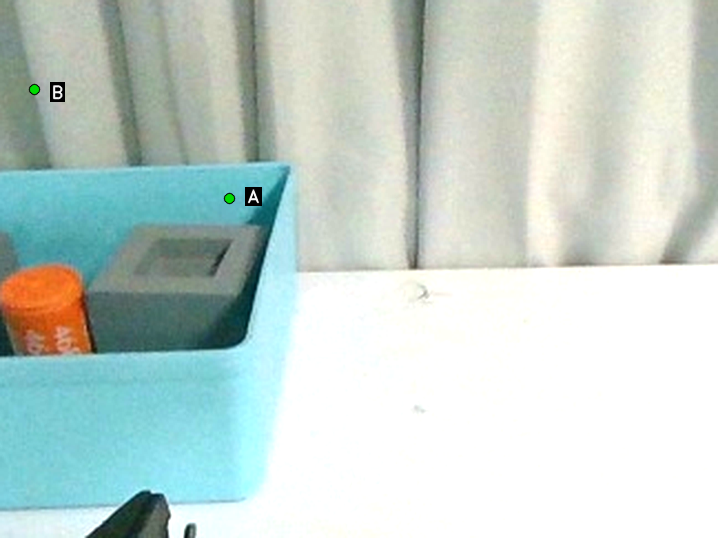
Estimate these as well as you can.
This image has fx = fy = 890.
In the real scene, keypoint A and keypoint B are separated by 14.9 cm, point to point.
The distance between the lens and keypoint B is 62.1 cm.
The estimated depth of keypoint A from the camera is 63.6 cm.
